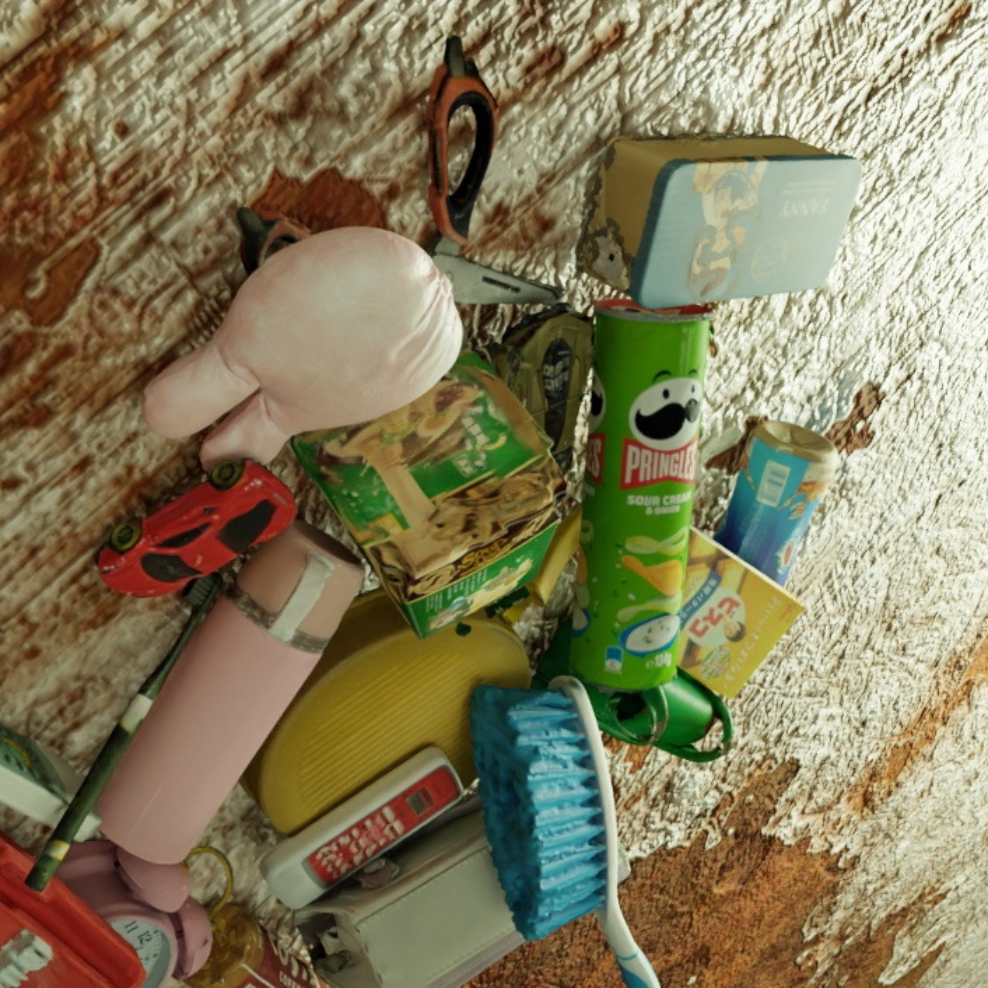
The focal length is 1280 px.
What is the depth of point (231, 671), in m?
0.67
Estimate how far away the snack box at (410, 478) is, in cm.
71.0
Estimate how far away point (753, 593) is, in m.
0.93
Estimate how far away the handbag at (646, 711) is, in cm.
90.4
